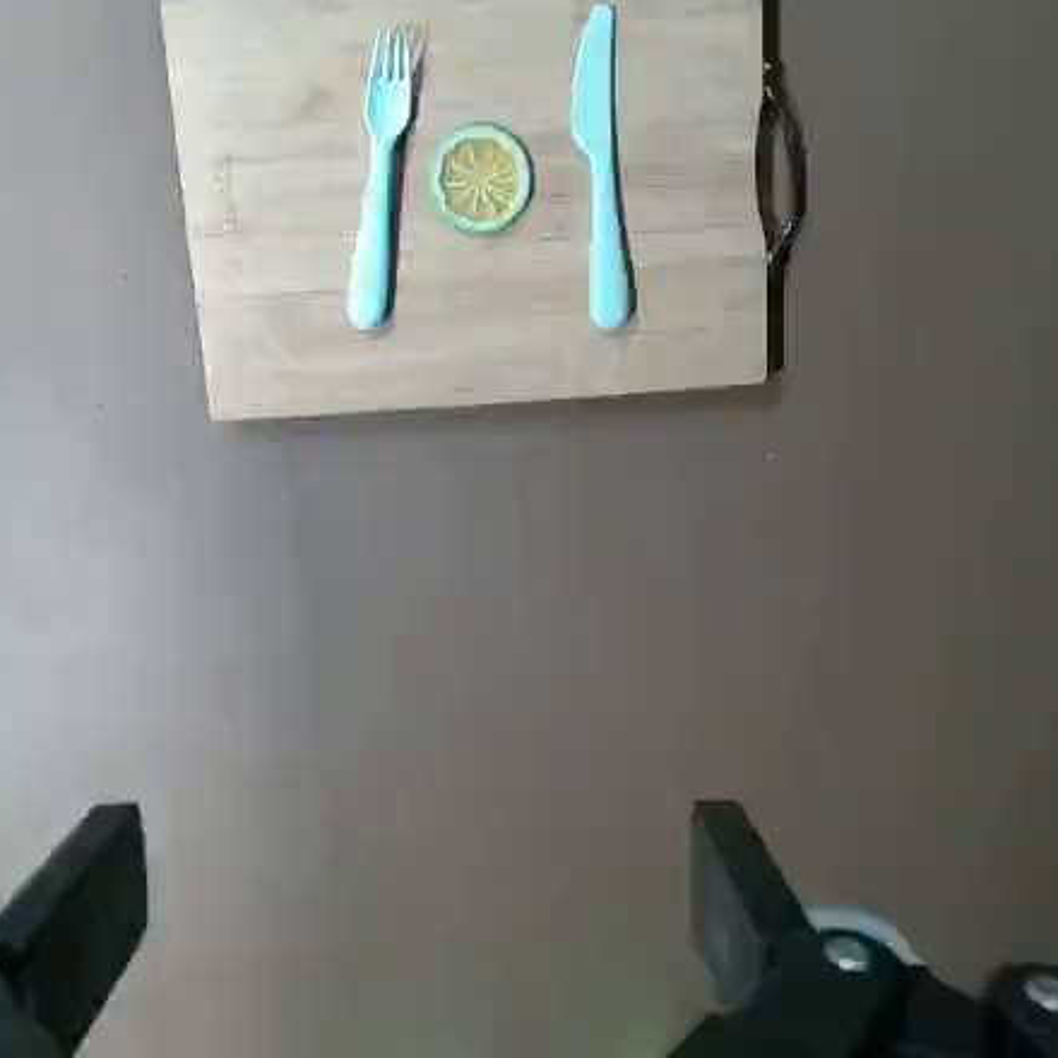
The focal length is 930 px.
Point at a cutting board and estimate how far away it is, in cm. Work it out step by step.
Location: (477, 349)
Edge pixels: (186, 214), (803, 157)
Span in pixels = √((803 − 186)² + (214 − 157)²) = 620 px
True span ≈ 36.1 cm
Distance from the camera = focal length × true span ÷ span in pixels = 930 × 36.1 ÷ 620 = 54.1 cm
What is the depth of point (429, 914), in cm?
63.9
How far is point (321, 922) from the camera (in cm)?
64.4
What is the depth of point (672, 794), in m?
0.61
